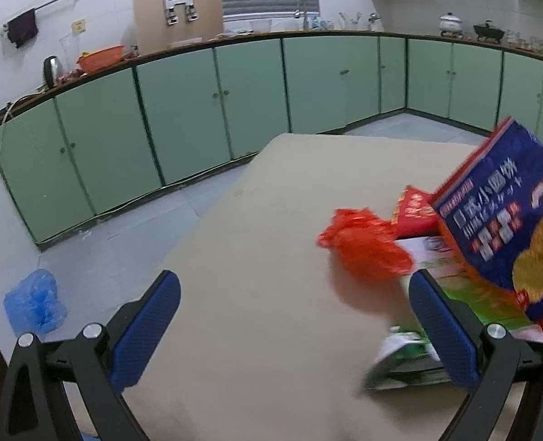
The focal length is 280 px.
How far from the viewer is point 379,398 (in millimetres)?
163

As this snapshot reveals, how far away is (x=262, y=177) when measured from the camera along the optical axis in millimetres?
466

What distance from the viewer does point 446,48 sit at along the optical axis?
167.0 centimetres

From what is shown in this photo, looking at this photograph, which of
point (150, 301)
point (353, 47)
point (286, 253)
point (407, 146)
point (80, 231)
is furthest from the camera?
point (353, 47)

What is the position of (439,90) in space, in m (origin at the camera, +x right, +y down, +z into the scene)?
(1.482, -1.137, 1.947)

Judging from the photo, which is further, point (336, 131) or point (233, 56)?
point (336, 131)

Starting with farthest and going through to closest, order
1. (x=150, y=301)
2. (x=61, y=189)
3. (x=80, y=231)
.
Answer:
(x=80, y=231)
(x=61, y=189)
(x=150, y=301)

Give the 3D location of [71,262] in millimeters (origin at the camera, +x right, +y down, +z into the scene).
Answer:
(-1075, 245, 1204)

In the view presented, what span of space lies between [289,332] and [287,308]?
28 mm

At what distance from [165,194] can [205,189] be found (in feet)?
0.842

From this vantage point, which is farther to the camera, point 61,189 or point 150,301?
point 61,189

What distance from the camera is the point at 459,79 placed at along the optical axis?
1723 mm

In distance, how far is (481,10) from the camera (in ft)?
4.873

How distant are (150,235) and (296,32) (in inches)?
58.35

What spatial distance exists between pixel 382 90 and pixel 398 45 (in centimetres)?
50.7

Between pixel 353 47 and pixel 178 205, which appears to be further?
pixel 353 47

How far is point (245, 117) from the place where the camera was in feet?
5.286

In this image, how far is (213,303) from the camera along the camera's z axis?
269mm

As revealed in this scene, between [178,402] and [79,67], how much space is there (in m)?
1.663

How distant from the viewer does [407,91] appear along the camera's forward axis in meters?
2.252

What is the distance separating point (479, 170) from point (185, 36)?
1.756m

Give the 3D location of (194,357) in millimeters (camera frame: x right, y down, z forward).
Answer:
(-70, 121, 219)

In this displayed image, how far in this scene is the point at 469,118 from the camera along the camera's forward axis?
1811 millimetres
